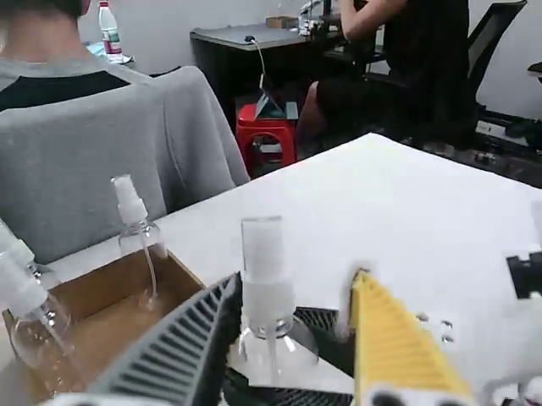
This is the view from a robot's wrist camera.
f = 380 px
* **point (310, 295) compared to point (208, 181), nearer:** point (310, 295)
* **point (361, 293) compared to point (291, 201), nearer:** point (361, 293)
* **point (251, 74) compared to point (38, 172), nearer:** point (38, 172)
* **point (181, 321) distance from lens:** 9.7 cm
